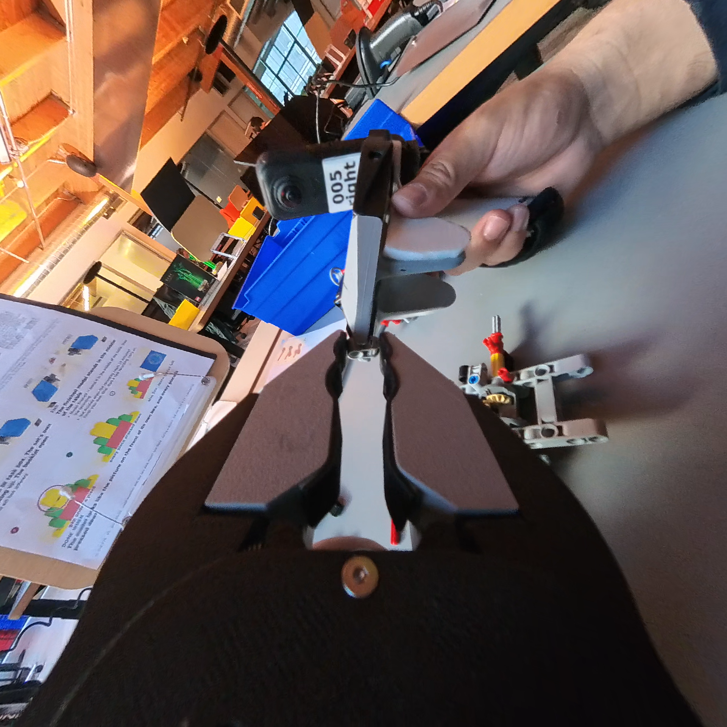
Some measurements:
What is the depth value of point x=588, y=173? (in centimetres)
21.5 cm
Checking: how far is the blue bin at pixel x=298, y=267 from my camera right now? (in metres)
0.378 m
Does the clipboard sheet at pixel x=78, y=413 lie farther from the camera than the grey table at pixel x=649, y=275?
Yes
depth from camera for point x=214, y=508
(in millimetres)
64 mm
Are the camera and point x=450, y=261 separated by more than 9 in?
No
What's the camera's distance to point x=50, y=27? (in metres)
3.355 m
